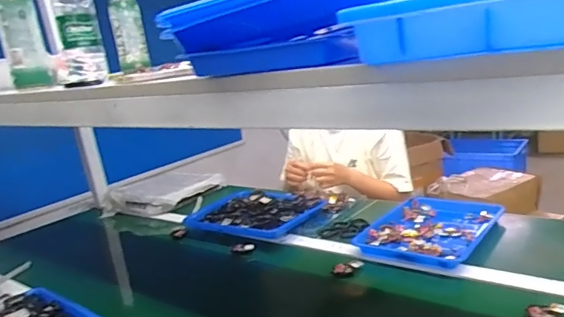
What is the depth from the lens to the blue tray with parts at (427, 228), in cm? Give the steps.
Edges: (352, 244), (503, 209)
Physical span parallel to the image plane ≈ 35.5 cm
Span in the image = sqrt((503 - 352)^2 + (244 - 209)^2) = 155 px
Focal length ≈ 460 px
Depth = focal length * physical span / span in the image = 460 * 35.5 / 155 = 105.4 cm
